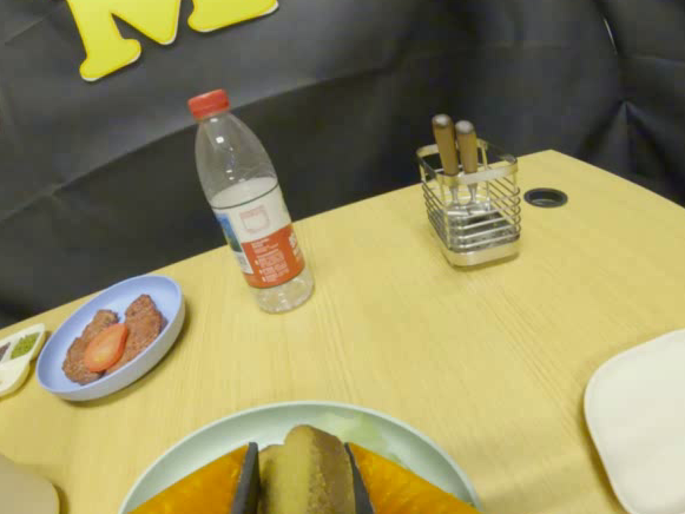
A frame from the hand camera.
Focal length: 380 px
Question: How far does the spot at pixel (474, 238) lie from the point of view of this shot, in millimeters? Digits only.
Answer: 353

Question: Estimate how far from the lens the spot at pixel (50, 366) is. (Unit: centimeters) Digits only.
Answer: 32.5

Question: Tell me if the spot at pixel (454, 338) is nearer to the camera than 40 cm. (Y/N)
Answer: Y

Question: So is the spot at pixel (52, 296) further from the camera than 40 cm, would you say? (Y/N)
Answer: Y

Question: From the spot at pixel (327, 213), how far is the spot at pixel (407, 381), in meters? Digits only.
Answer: 0.402

